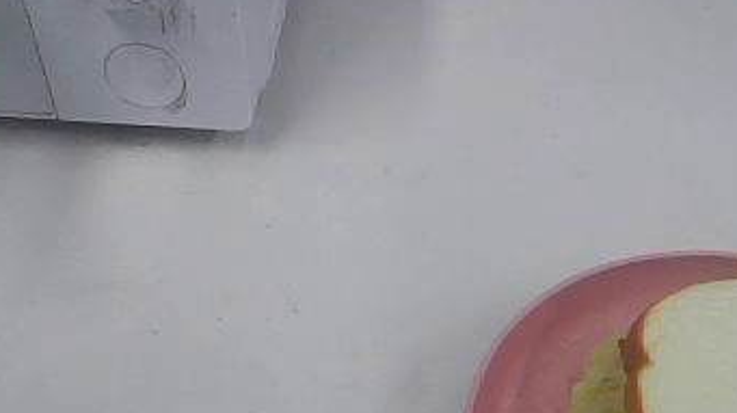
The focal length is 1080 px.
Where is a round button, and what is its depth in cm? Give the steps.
Pixel: (145, 74)
Edges: (106, 75), (184, 75)
Size in pixels = 184 − 106 = 78 px
Actual size ≈ 3.6 cm
Depth = focal length × actual size ÷ size in pixels = 1080 × 3.6 ÷ 78 = 49.8 cm
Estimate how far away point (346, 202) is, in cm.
51.3
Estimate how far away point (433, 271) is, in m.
0.485
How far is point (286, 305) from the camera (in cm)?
47.0
